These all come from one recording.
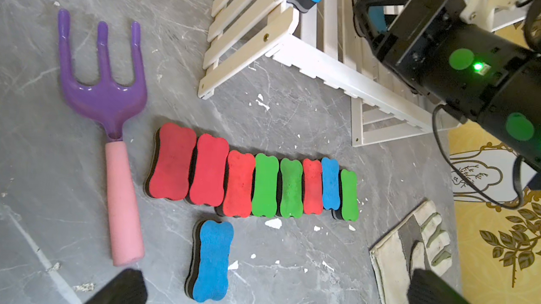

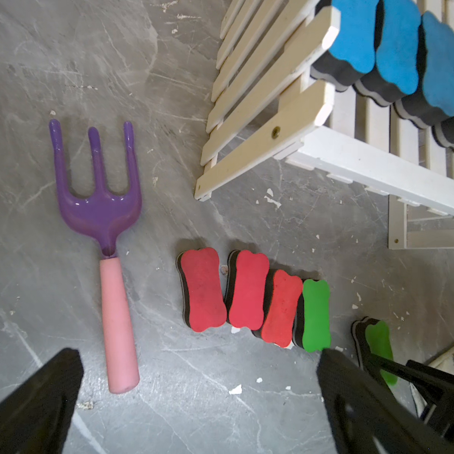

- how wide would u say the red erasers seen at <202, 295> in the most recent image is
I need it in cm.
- 3.7 cm
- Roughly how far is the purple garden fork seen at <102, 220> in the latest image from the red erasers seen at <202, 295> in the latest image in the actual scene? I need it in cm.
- 11.2 cm
